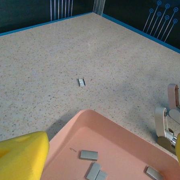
Q1. gripper axis vs the pink tray at (113, 126): inside 5 cm?
A1. No

Q2. How far must I push the gripper forward so the fingertips line up with the pink tray at (113, 126)?
A2. 13.0 cm

